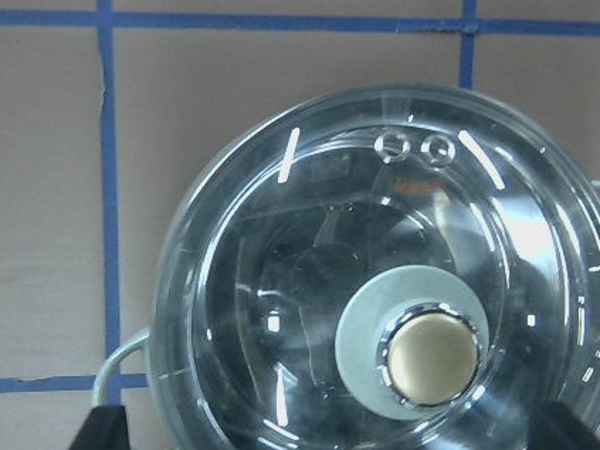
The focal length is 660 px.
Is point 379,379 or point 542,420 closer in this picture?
point 542,420

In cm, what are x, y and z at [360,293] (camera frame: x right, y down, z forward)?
(2.7, 3.0, 29.4)

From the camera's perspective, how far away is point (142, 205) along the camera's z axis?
438mm

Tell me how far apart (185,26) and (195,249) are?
0.598 ft

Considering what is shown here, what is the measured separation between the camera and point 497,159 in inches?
13.14

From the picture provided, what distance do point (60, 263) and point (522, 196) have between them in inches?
11.38

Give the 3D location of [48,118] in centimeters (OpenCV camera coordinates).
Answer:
(-16.2, -6.8, 42.6)

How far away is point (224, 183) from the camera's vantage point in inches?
12.39

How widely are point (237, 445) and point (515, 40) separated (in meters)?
0.324

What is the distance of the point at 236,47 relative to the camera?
1.439 feet

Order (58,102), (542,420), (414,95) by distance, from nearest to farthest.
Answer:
(542,420) → (414,95) → (58,102)

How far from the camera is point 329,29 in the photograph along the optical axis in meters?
0.446

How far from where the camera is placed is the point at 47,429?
0.440 m

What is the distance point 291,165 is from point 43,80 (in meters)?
0.198

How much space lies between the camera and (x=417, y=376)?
0.879ft

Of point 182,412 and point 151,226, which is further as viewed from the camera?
point 151,226

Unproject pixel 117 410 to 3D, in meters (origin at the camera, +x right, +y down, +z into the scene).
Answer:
(-0.039, 0.039, 0.137)

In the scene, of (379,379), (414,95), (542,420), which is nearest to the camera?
(542,420)

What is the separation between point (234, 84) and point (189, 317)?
179 mm

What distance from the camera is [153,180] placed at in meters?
0.438

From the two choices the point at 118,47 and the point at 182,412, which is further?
the point at 118,47

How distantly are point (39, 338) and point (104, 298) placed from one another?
0.167 ft

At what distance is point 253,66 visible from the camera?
17.36 inches
